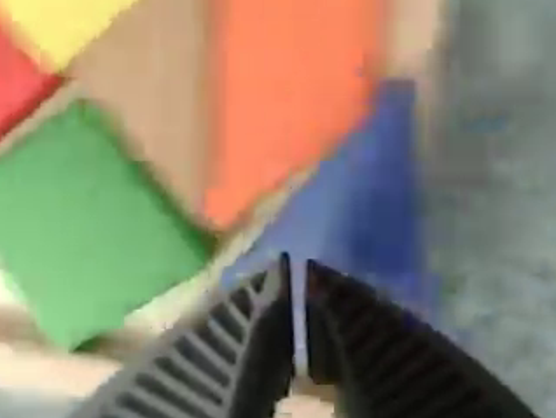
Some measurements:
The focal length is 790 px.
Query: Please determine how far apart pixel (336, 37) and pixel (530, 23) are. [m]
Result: 0.031 metres
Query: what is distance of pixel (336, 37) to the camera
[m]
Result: 0.120 metres
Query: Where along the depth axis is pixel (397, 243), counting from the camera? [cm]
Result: 12.4 centimetres
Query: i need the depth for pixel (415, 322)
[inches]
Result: 4.2 inches
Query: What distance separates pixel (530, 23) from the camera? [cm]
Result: 12.1 centimetres
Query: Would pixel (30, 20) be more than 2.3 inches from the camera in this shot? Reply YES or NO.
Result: YES
